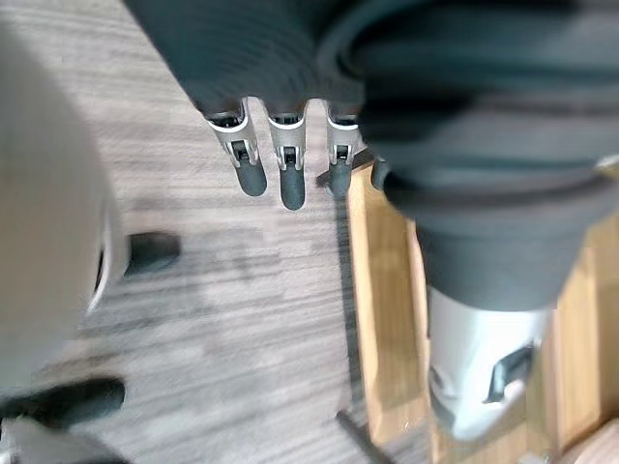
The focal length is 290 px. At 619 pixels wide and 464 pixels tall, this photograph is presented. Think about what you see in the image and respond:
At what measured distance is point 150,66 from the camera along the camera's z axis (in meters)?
0.505

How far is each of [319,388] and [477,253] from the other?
662mm

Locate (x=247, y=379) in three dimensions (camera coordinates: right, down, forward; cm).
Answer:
(-13.8, 27.1, 57.2)

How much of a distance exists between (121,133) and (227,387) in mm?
488

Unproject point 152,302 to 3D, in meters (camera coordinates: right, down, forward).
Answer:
(-0.287, 0.106, 0.506)

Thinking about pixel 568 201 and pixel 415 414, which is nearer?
pixel 568 201

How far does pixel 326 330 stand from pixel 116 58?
0.637 meters

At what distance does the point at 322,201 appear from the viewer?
2.139 feet

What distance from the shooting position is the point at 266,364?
58.9 centimetres

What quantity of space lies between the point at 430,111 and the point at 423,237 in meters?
0.030

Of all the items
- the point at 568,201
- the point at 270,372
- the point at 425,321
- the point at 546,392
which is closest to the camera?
the point at 568,201

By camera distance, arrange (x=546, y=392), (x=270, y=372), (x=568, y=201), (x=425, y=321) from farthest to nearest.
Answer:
(x=270, y=372)
(x=425, y=321)
(x=546, y=392)
(x=568, y=201)

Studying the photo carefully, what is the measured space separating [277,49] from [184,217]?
1.701 feet

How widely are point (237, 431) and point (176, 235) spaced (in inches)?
15.40

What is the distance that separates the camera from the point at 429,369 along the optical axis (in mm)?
87

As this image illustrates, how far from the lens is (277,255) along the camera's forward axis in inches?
23.75

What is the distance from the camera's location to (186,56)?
7.1cm

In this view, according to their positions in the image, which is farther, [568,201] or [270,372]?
[270,372]

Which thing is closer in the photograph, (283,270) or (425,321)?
(425,321)

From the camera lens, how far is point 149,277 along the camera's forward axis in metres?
0.505

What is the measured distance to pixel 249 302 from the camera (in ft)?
1.890

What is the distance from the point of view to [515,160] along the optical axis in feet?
0.159

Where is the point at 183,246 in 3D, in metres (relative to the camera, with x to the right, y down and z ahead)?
(-0.243, 0.011, 0.528)
